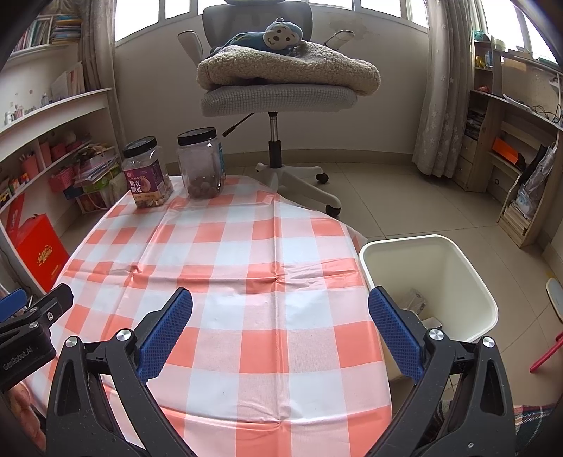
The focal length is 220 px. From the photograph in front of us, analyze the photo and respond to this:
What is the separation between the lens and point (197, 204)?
1.560 ft

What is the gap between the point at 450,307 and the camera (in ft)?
1.053

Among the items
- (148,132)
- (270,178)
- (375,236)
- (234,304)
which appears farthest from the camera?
(148,132)

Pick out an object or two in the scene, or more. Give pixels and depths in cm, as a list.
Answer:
- office chair (278, 95): 47.2 cm
- white trash bin (457, 256): 31.4 cm

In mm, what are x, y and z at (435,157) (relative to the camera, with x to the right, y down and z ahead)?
(971, -455, 1060)

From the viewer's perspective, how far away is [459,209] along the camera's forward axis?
35.61 inches

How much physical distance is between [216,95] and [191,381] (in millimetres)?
588

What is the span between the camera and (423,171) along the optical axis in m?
1.143

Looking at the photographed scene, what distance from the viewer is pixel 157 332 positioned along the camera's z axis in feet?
0.230

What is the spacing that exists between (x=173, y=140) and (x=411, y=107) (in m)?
1.594

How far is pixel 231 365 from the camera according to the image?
0.204 meters

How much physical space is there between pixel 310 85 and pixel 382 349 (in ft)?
1.976

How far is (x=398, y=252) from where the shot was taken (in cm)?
35.7

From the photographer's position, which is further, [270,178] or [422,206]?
[422,206]

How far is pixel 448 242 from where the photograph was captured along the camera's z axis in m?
0.338

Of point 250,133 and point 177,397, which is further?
point 250,133

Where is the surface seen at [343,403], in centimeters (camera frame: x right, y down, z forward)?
(6.3, 17.7, 16.1)

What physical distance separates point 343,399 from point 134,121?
1614 millimetres
